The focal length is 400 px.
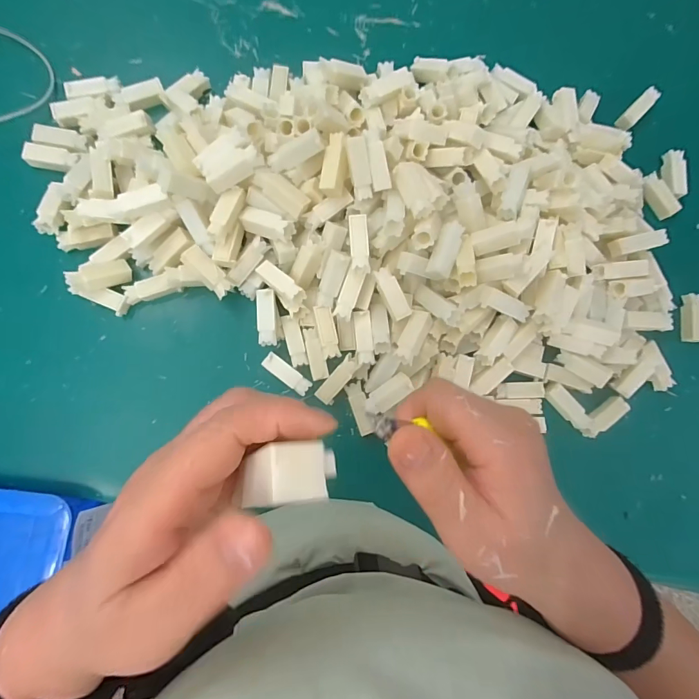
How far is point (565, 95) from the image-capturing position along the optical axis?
51.4cm

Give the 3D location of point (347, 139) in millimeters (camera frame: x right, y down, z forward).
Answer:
(-2, -217, 419)

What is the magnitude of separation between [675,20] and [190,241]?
2.386 ft

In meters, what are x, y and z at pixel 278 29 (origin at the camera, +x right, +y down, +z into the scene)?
(-0.092, -0.415, 0.526)

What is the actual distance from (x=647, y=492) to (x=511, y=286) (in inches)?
12.80

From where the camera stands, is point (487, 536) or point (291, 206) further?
point (291, 206)

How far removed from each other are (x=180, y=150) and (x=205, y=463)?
1.350ft

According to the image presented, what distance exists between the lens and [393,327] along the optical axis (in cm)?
46.5

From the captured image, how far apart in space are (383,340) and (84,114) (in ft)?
1.45

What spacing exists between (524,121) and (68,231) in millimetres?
557

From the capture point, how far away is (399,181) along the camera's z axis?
17.46 inches

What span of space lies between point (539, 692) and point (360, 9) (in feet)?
2.31

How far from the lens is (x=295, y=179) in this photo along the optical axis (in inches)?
17.34

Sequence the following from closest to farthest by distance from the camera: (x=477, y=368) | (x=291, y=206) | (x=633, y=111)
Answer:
(x=291, y=206) → (x=477, y=368) → (x=633, y=111)

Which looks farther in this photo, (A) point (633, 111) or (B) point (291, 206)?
(A) point (633, 111)

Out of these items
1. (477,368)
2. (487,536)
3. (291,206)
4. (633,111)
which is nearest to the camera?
(487,536)

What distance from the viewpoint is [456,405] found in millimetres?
169

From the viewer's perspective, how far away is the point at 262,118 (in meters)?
0.46

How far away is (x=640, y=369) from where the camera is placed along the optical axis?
0.50 m

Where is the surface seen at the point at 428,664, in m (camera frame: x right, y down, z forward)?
(0.033, 0.132, 0.170)

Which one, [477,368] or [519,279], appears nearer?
[519,279]

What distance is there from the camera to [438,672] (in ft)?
0.55

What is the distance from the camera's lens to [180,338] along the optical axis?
1.600 ft
